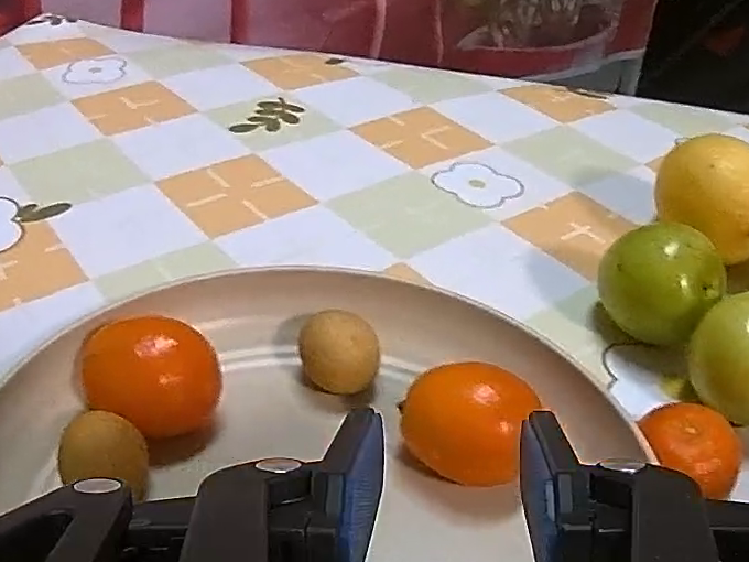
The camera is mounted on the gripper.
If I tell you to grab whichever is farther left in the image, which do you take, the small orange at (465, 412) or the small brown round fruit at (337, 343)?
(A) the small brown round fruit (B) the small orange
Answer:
(A) the small brown round fruit
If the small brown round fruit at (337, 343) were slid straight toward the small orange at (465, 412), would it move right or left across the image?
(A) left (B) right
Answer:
(B) right
